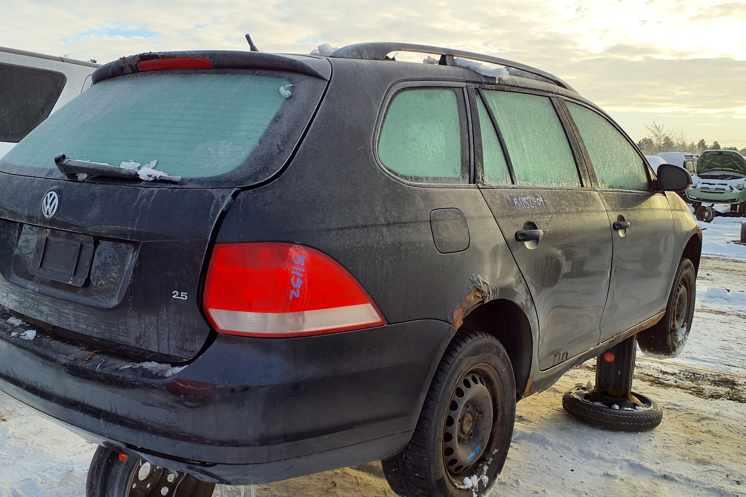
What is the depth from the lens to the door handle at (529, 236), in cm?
230.8
